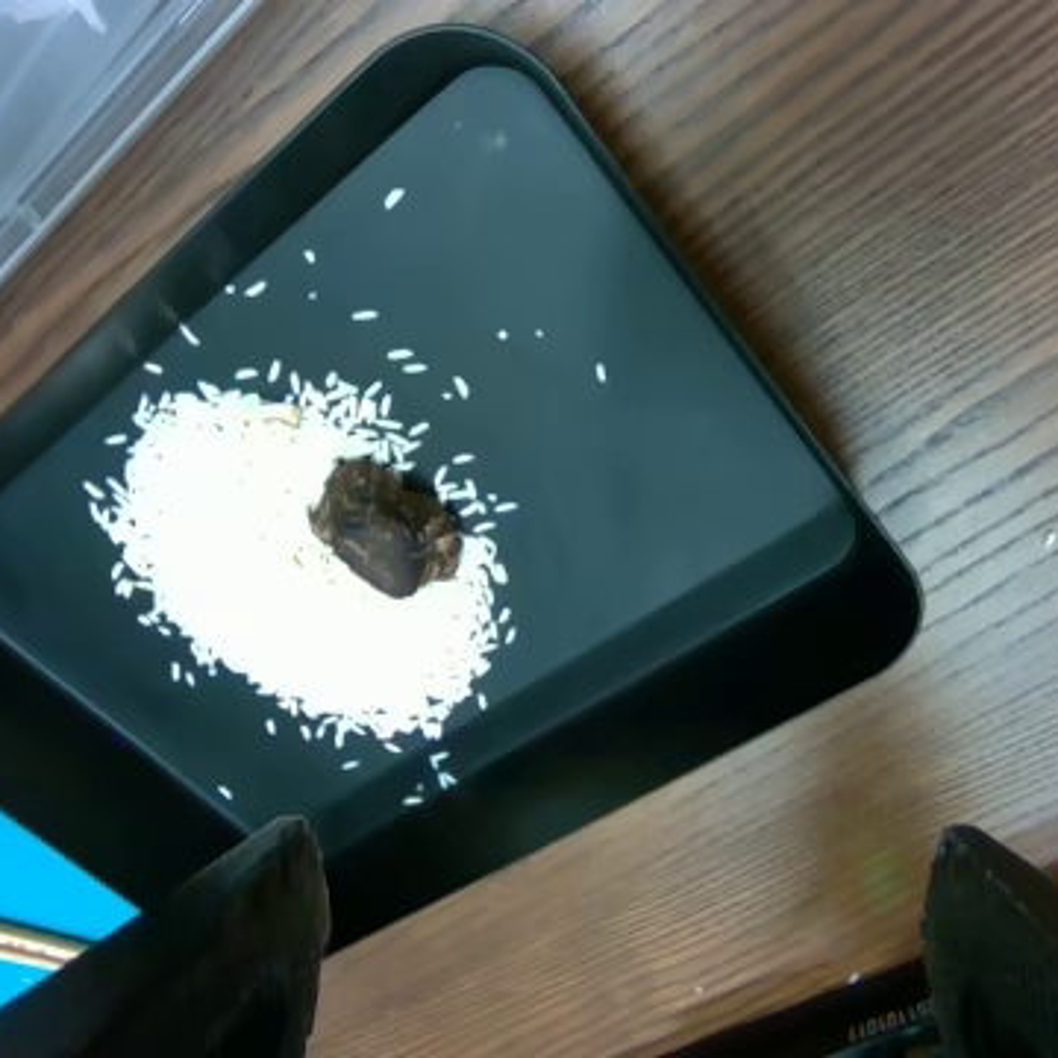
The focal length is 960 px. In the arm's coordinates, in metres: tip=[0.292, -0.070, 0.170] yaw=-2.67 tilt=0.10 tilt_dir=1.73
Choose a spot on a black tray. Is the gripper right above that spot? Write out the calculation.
Black tray: pixel (692, 642)
Going straight down, the gripper lands at: (646, 319)
Offset right in the picture ≈ 0.016 m
Offset up in the picture ≈ -0.103 m
Picture right, in the arm's axes = (cos(yaw), sin(yaw)) = (cos(-2.67), sin(-2.67)) = (-0.891, -0.454)
Picture up, in the arm's axes = (-sin(yaw), cos(yaw)) = (0.454, -0.891)
Move = offset right × picture right + offset up × picture up = 0.016 × (-0.891, -0.454) + (-0.103) × (0.454, -0.891) = (-0.061, 0.085) m
New position = tip + move = (0.292, -0.070) + (-0.061, 0.085) = (0.231, 0.015) m
Distance to move = √((-0.061)² + 0.085²) = 0.105 m
Lined up (within 0.02 m)? 0.105 ≥ 0.02, so no
